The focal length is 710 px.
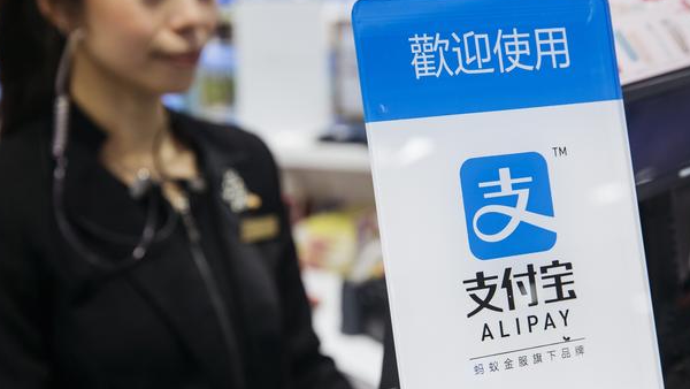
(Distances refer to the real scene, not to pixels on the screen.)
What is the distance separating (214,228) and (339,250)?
105cm

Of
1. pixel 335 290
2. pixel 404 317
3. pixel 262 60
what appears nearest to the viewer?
pixel 404 317

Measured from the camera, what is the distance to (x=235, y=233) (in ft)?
4.01

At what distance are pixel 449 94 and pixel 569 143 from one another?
0.09 m

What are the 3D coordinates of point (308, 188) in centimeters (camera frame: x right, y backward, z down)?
(-13, -258, -2)

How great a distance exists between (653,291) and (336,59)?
78.0 inches

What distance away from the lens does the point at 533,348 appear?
433 mm

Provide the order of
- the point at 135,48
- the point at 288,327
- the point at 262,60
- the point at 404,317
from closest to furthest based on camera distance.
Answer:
the point at 404,317
the point at 135,48
the point at 288,327
the point at 262,60

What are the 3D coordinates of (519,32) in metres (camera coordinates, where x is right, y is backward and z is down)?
(0.11, -0.45, -0.10)

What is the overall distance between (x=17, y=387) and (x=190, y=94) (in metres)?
1.99

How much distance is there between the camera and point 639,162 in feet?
1.78

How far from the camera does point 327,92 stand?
100 inches

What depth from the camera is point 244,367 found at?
3.88 ft

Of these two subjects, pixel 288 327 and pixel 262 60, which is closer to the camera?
pixel 288 327

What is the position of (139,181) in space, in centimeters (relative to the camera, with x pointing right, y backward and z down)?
(-33, -114, -2)

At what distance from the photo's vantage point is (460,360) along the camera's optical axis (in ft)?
1.39

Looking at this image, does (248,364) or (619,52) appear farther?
(248,364)

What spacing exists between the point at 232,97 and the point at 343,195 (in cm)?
66

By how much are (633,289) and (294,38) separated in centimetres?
214

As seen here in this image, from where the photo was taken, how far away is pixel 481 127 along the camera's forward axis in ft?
1.43

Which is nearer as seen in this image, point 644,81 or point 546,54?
point 546,54

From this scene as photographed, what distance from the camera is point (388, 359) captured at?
47 centimetres

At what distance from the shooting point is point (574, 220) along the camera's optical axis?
45 centimetres
